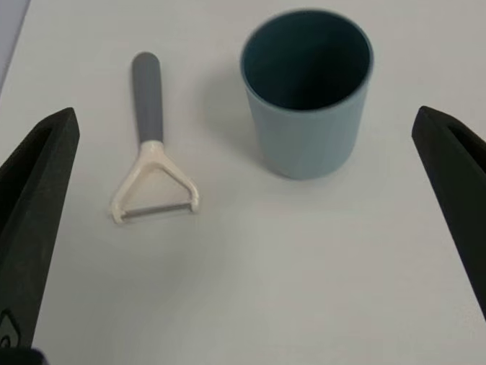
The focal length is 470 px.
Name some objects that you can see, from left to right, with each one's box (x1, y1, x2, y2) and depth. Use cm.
vegetable peeler: [110, 52, 199, 224]; 38.3 cm
blue-gray cup: [240, 10, 373, 180]; 31.4 cm

